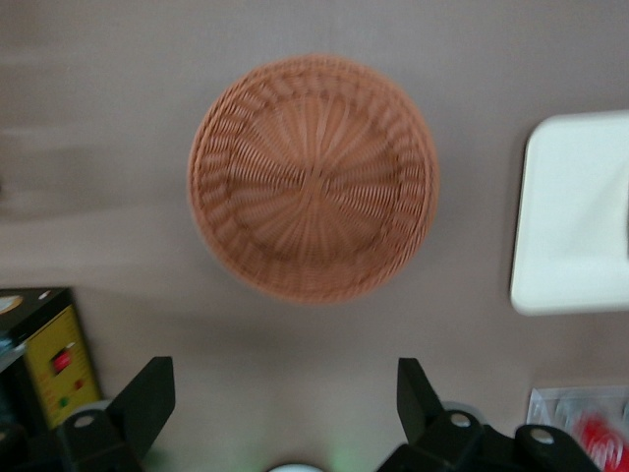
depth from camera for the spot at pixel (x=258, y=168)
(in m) 0.485 m
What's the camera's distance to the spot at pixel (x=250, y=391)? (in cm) 61.8 cm
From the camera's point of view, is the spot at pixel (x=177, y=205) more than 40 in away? No
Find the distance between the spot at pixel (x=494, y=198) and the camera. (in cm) 50.2 cm
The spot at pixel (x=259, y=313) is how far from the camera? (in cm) 56.8 cm
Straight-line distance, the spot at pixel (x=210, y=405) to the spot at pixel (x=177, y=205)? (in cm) 34.3 cm
